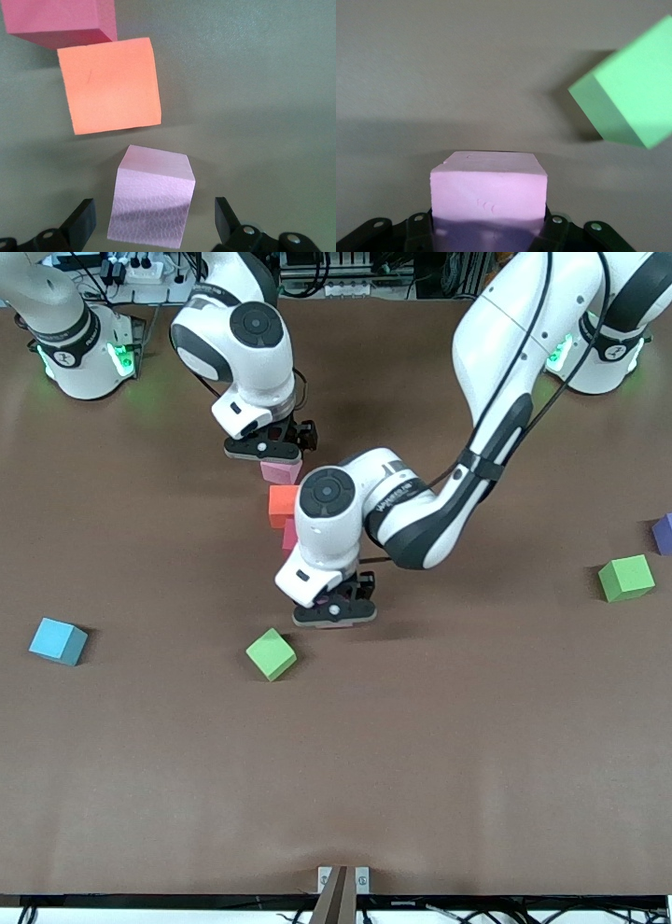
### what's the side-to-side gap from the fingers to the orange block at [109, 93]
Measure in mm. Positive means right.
-31

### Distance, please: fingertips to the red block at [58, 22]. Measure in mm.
145

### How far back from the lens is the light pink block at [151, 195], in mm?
153

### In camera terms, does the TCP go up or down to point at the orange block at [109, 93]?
up

